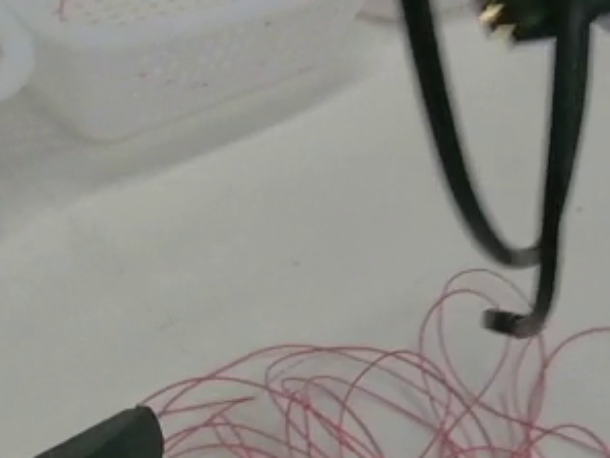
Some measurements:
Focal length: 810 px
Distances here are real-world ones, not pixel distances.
Prompt: Length of the straight line joining the spot at pixel [29, 171] and the spot at pixel [37, 144]?
Response: I get 21 mm.

Prompt: Can you estimate how far the spot at pixel [37, 237] is from the spot at pixel [181, 282]?
Response: It comes to 80 mm.

Prompt: If I'm looking through this camera, how far away is the spot at pixel [268, 290]?
Response: Its depth is about 457 mm.

Prompt: What's the camera's distance to the spot at pixel [37, 144]?
Response: Somewhere near 497 mm.

Prompt: distance from camera to the spot at pixel [29, 171]?
Response: Roughly 483 mm from the viewpoint.

